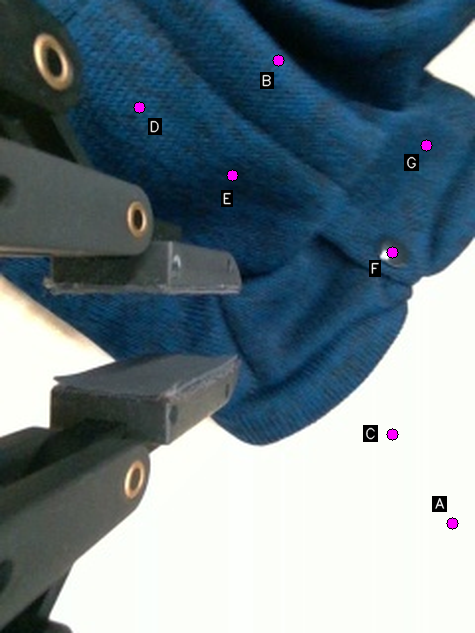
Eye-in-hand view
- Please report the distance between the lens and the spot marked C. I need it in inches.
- 8.1 inches
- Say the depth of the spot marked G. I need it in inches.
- 7.7 inches
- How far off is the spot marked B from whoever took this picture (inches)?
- 5.1 inches
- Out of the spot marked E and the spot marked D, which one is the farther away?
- The spot marked E
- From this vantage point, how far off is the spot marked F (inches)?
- 7.4 inches
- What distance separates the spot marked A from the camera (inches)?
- 8.8 inches
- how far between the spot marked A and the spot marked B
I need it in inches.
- 9.0 inches
